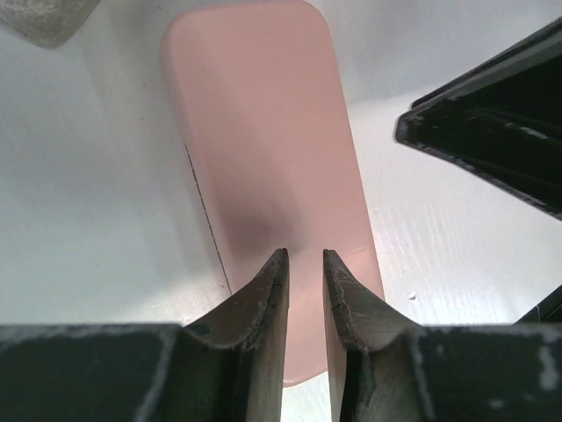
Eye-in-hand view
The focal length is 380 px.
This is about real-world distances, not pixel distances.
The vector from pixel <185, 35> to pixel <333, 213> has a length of 0.09 m.
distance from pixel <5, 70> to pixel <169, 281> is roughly 0.10 m
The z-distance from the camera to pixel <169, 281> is 0.17 m.
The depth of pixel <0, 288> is 0.15 m.
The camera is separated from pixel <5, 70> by 0.15 m.
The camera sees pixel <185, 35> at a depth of 0.14 m.
